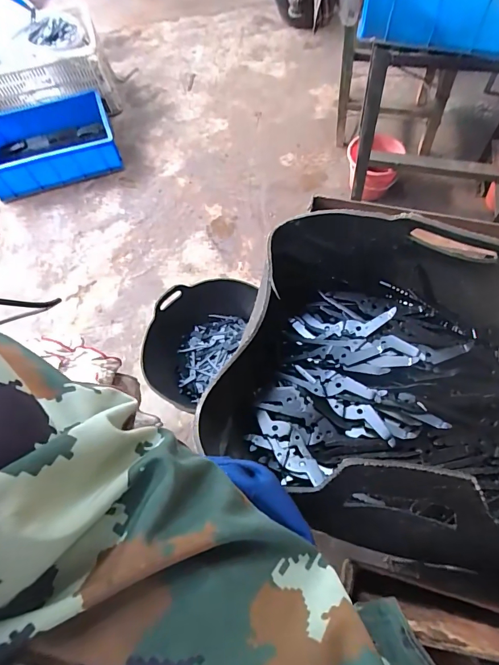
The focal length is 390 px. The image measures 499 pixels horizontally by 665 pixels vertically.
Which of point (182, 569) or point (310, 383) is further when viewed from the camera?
point (310, 383)

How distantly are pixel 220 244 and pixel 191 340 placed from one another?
47.7 centimetres

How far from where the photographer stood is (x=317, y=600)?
168mm

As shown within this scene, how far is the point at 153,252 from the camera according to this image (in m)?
1.571

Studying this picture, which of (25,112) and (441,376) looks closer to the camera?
(441,376)

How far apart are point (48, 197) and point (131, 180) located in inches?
14.03

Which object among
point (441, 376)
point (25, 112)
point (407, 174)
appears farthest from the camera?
point (25, 112)

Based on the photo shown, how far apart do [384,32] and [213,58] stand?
158.3 centimetres

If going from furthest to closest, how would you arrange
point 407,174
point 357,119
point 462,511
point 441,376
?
point 357,119 → point 407,174 → point 441,376 → point 462,511

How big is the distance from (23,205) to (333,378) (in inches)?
71.33

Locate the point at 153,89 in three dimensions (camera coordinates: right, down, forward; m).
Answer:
(-0.480, -1.247, 2.083)

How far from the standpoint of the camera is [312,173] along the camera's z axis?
1.637m

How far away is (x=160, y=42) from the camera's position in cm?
238.6

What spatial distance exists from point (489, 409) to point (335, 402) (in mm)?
165

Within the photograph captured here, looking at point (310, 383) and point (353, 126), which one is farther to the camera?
point (353, 126)

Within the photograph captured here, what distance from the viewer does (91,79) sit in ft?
6.155

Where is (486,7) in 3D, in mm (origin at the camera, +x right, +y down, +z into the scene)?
(471, -642, 736)

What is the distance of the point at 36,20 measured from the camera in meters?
1.869

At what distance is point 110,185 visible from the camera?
181.4cm

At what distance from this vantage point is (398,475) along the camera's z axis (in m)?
0.285

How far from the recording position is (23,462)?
0.147m

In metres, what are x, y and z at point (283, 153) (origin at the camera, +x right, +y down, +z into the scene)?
(0.158, -0.787, 1.719)

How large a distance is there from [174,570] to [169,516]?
0.88 inches
